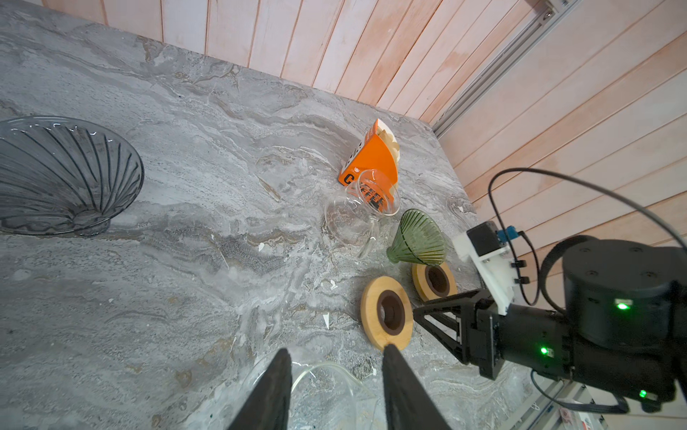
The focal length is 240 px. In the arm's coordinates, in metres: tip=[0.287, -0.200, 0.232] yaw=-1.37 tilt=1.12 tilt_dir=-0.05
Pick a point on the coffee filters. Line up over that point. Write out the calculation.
Coffee filters: at (390, 143)
Where the gripper would land: (240, 384)
Gap right in the picture: about 0.157 m
Gap up in the picture: about 0.314 m
Picture right, in the arm's axes = (cos(yaw), sin(yaw)) = (cos(-1.37), sin(-1.37)) = (0.199, -0.980)
Picture up, in the arm's axes = (-sin(yaw), cos(yaw)) = (0.980, 0.199)
Move = gap right * picture right + gap up * picture up = 0.157 * (0.199, -0.980) + 0.314 * (0.980, 0.199) = (0.339, -0.091) m
New position = tip + move = (0.287, -0.200) + (0.339, -0.091) = (0.626, -0.291) m
Distance to move = sqrt(0.339^2 + (-0.091)^2) = 0.351 m
Already lined up (within 0.02 m)? 0.351 >= 0.02, so no
